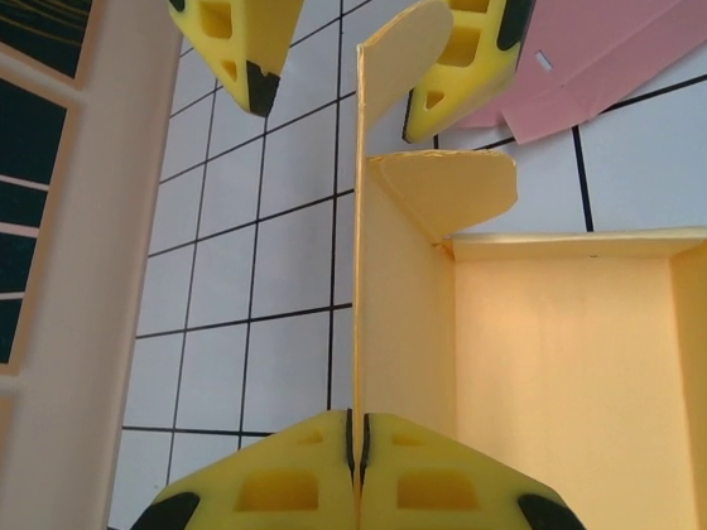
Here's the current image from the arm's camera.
Prompt: Please tell me the depth of point (659, 33) as seen from the camera.
Response: Point (659, 33) sits about 295 mm away.

Prompt: Point (62, 88) is how far from the camera?
Response: Looks like 602 mm.

Prompt: What is the depth value of point (540, 259)?
Response: Approximately 245 mm.

Prompt: Tell me the distance between point (51, 507) and point (659, 33).
Response: Close to 671 mm.

Prompt: What's the range from the camera to point (206, 129)?
Response: Roughly 603 mm from the viewpoint.

Prompt: At what distance from the camera does point (51, 507) appear?
Response: Somewhere near 517 mm.

Prompt: Can you measure point (8, 197) to point (206, 129)?
Response: About 227 mm, straight-line.

Prompt: How far does point (8, 197) lie from the point of view of this shot?
Response: Somewhere near 535 mm.

